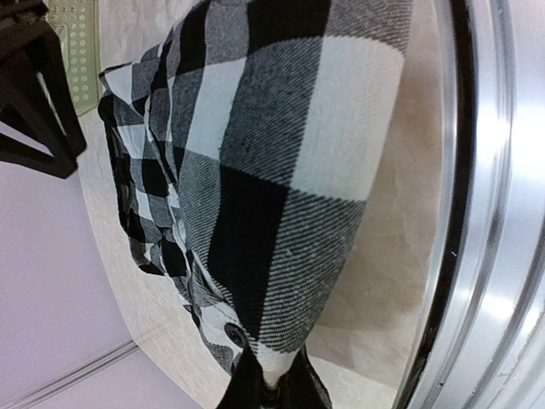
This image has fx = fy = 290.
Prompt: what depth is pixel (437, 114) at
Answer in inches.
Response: 4.7

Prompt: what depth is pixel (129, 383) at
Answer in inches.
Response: 24.3

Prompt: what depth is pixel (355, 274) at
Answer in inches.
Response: 6.9

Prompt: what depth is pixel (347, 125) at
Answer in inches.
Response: 2.4

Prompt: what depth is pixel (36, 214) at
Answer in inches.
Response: 20.6

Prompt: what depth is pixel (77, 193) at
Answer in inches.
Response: 23.7

